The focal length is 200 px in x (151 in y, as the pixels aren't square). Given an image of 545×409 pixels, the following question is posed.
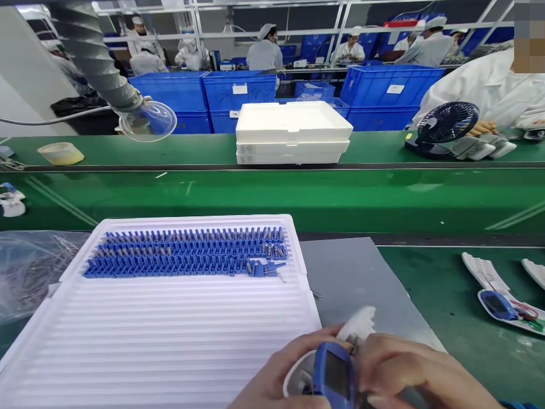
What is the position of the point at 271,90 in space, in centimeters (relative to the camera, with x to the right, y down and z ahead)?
(-1.3, -116.3, 154.1)

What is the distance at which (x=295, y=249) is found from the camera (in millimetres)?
348

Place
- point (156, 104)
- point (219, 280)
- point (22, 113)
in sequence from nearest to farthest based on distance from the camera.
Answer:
1. point (219, 280)
2. point (156, 104)
3. point (22, 113)

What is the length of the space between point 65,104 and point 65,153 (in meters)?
1.668

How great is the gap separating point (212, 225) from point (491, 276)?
49.3 centimetres

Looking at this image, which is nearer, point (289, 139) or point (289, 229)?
point (289, 229)

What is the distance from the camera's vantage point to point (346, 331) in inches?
7.99

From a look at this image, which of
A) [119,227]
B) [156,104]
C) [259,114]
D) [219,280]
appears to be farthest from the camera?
[259,114]

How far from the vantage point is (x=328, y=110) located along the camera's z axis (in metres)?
0.729

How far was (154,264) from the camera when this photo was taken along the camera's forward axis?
31.8cm

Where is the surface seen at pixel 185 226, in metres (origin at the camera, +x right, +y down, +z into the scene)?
(-0.169, 0.056, 0.368)

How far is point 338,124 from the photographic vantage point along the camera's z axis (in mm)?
609

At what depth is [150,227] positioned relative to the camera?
359mm

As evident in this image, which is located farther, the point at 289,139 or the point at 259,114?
the point at 259,114

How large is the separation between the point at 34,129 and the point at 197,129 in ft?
4.501

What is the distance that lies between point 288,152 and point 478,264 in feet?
1.723

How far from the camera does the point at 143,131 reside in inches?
61.30

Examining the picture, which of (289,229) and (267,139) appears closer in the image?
(289,229)

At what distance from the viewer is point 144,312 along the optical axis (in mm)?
274

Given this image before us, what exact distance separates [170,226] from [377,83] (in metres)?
1.969

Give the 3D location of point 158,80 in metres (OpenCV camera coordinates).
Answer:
(-0.815, -1.178, 1.325)

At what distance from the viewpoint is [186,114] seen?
1.586 m

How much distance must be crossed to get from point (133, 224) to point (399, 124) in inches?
91.95
